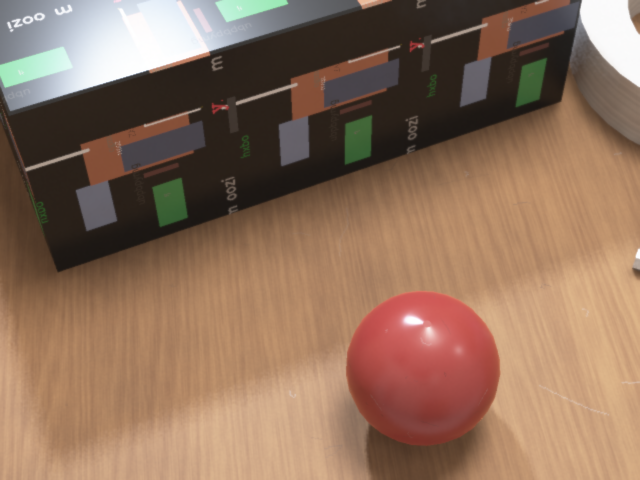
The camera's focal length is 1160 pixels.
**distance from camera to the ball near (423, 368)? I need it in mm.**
It's roughly 302 mm from the lens.

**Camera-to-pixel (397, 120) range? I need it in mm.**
Approximately 387 mm.

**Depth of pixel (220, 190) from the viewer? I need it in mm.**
The camera is 376 mm from pixel (220, 190).

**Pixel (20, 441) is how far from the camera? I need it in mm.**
335 mm from the camera.

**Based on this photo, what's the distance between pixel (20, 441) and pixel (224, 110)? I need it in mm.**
About 114 mm apart.

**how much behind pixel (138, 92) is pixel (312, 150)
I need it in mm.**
Estimated 50 mm.

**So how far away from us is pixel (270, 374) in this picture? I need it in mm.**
I'd say 348 mm.

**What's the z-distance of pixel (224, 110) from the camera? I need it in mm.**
Approximately 350 mm.

